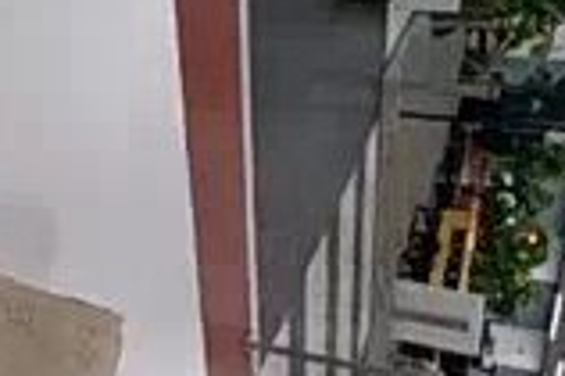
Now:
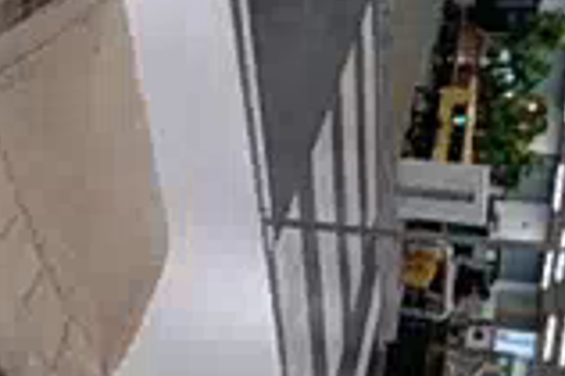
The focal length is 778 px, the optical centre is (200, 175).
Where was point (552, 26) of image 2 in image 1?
[557, 156]
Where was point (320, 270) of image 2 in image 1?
out of view
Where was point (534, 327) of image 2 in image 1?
out of view
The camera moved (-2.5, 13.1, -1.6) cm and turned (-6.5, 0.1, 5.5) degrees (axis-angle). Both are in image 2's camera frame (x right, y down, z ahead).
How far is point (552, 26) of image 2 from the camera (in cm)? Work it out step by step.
Match in image 1: (557, 156)
Lens distortion: small
With the camera's turn undone = (557, 156) rotated by (6.5, -0.1, -5.5) degrees = (552, 33)
Shift in y = 33 - 26 = 7 px, too small to triangulate
Depth ≈ 1100.5 cm
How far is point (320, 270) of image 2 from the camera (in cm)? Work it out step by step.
Match in image 1: out of view, so can't triangulate
Depth ≈ 509.3 cm
